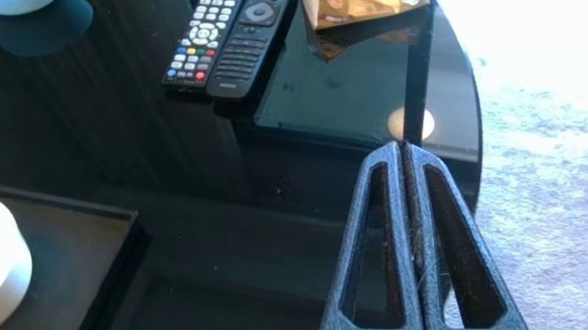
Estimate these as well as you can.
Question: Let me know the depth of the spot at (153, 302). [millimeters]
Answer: 440 millimeters.

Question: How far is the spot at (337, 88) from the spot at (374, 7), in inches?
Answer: 4.4 inches.

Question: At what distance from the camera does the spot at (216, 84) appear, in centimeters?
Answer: 55.5 centimeters.

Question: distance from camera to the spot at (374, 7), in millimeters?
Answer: 590 millimeters.

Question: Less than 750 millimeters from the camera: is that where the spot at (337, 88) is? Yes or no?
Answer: Yes.

